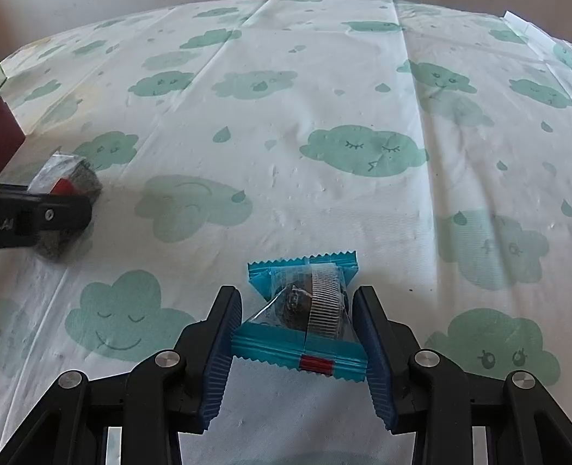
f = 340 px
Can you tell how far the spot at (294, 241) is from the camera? 15.2 cm.
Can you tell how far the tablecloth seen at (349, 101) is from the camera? 21.5 cm.
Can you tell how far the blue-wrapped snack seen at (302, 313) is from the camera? 10.4 cm.
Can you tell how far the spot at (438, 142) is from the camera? 18.3 cm.
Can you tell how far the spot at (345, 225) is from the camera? 15.4 cm.
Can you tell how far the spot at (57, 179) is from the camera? 15.4 cm.
